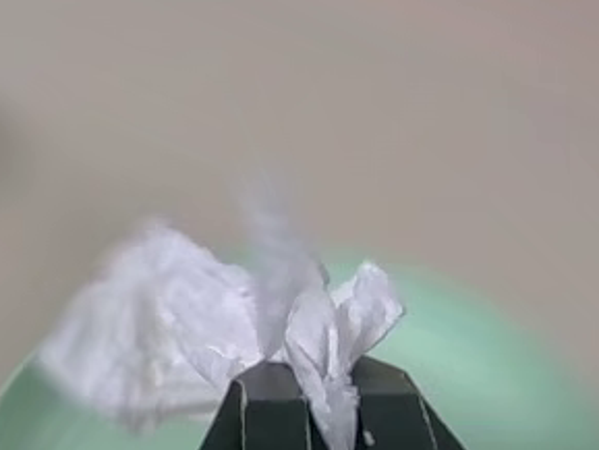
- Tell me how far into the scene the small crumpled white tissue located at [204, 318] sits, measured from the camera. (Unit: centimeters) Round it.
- ~11 cm.
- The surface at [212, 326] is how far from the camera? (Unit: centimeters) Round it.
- ~11 cm.
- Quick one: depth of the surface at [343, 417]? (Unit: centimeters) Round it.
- ~8 cm.
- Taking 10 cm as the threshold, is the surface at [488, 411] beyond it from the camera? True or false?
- True.
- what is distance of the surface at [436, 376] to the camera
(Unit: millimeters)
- ~288 mm.
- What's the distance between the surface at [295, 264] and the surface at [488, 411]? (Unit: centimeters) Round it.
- ~19 cm.
